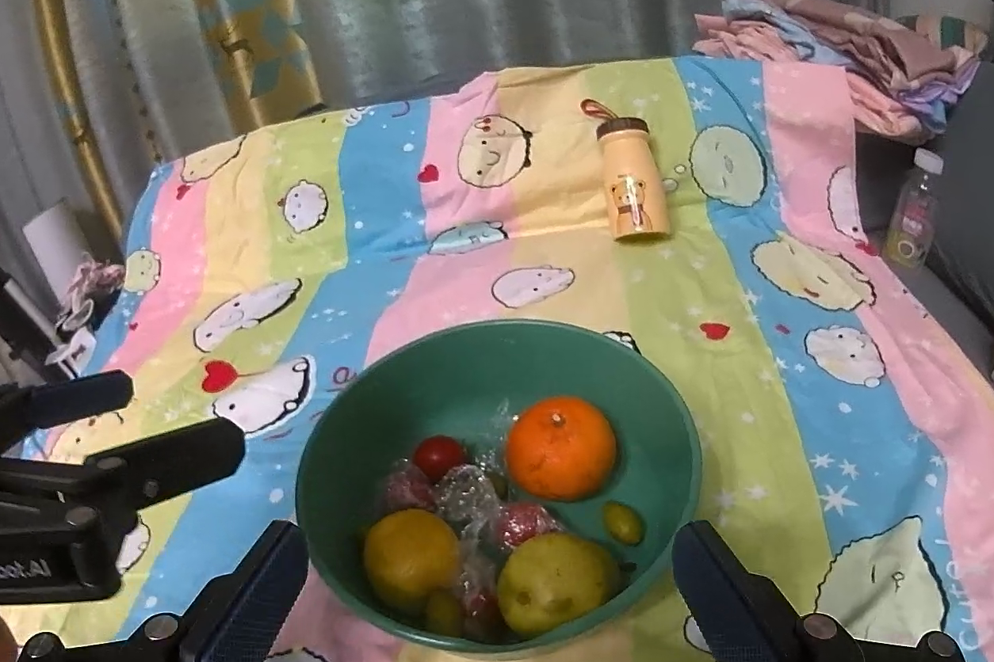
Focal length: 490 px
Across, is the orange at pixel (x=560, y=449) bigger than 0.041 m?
Yes.
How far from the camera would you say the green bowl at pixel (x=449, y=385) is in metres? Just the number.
0.326
